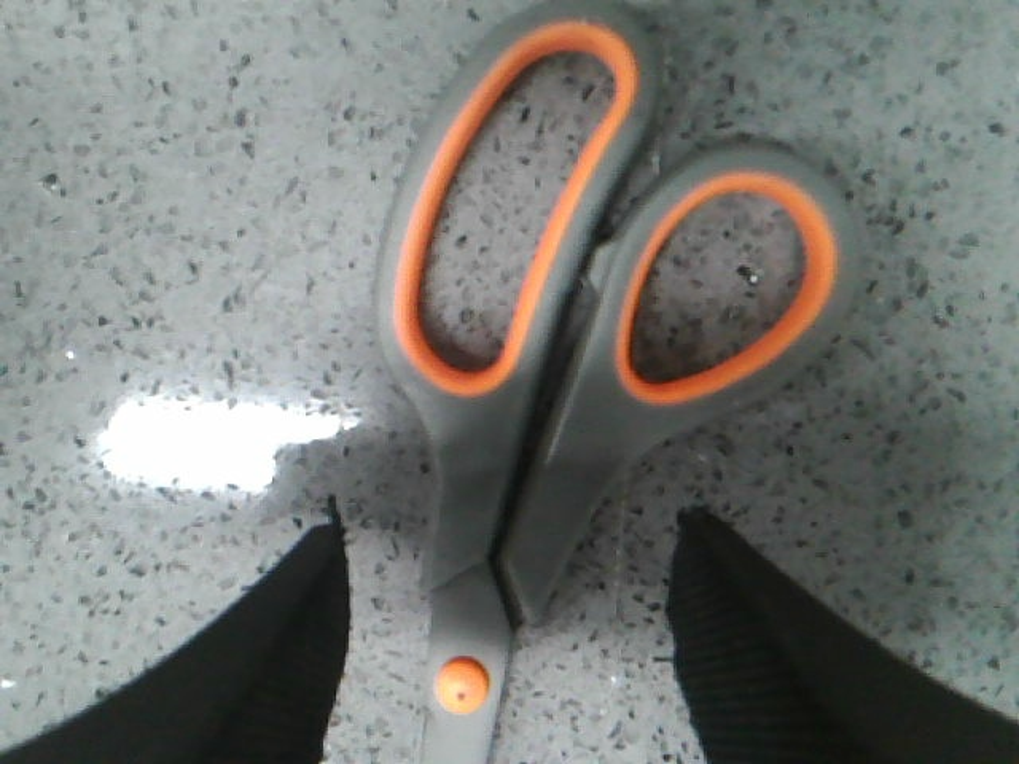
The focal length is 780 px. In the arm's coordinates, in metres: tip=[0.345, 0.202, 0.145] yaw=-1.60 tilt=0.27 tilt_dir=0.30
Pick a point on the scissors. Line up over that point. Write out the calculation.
Scissors: at (526, 462)
Spot straight below the gripper: (529, 530)
Gap right in the picture ≈ 0.000 m
Gap up in the picture ≈ 0.012 m
Picture right, in the arm's axes = (cos(yaw), sin(yaw)) = (cos(-1.60), sin(-1.60)) = (-0.029, -1.000)
Picture up, in the arm's axes = (-sin(yaw), cos(yaw)) = (1.000, -0.029)
Move = gap right × picture right + gap up × picture up = 0.000 × (-0.029, -1.000) + 0.012 × (1.000, -0.029) = (0.012, 0.000) m
Target = tip + move = (0.345, 0.202) + (0.012, 0.000) = (0.357, 0.202) m
Distance to move = √(0.012² + 0.000²) = 0.012 m
Lined up before the move (within 0.02 m)? 0.012 < 0.02, so yes
